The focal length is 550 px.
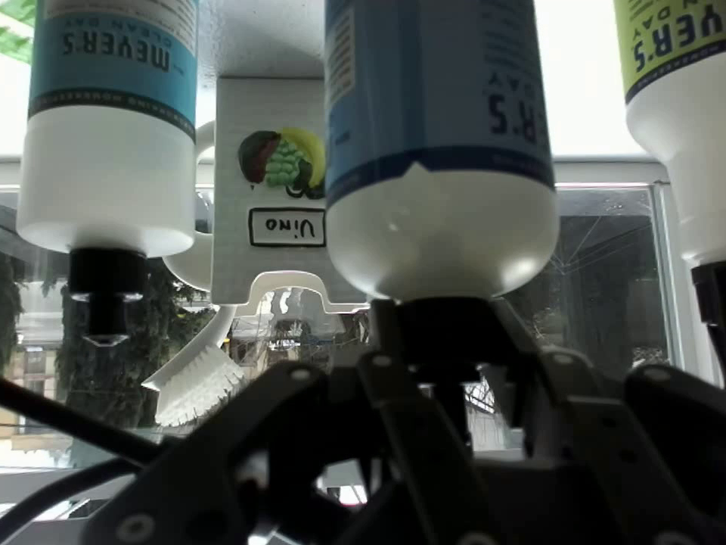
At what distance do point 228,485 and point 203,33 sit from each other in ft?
1.14

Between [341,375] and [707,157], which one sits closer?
[341,375]

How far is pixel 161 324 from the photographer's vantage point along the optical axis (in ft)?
2.00

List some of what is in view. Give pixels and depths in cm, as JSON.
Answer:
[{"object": "bottle", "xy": [441, 228], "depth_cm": 13.7}]

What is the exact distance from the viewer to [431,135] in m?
0.14

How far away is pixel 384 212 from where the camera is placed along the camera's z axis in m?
0.14

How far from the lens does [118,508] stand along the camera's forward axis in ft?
0.27

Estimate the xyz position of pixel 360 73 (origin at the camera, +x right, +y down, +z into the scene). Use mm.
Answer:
(-1, -52, 145)

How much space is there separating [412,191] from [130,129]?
4.42 inches

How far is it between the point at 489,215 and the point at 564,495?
70 millimetres

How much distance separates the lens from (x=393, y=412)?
0.326ft

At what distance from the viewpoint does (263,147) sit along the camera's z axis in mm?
408

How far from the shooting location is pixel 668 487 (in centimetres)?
8.1

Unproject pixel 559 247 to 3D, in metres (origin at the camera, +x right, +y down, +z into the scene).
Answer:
(0.234, -0.029, 0.677)

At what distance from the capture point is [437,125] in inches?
5.33

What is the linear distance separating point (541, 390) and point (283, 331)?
0.52 m

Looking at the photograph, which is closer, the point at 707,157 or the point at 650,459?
the point at 650,459

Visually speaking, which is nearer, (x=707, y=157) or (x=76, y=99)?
(x=76, y=99)
